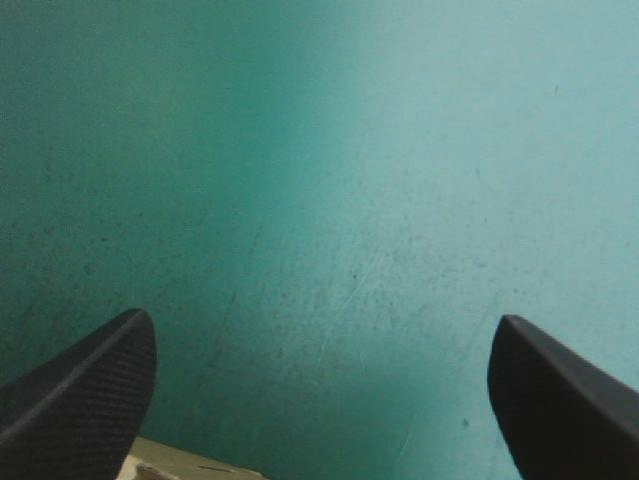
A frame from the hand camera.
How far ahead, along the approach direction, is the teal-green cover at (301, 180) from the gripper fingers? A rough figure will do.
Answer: Estimated 10 in.
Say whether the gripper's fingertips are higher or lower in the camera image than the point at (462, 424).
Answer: The gripper's fingertips are higher in the camera image.
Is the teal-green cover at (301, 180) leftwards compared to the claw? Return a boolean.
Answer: True
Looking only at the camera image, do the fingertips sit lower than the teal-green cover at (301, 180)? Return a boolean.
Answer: True.
